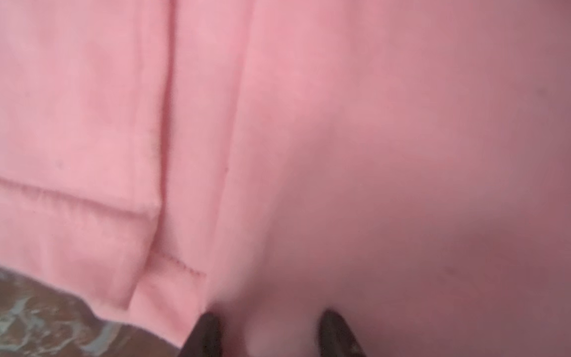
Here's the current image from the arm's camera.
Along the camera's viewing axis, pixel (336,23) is 0.077 m out.
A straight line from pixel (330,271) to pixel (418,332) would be 0.027 m long.
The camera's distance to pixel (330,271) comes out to 0.094 m.
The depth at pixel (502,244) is 0.086 m.
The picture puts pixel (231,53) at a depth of 0.081 m.
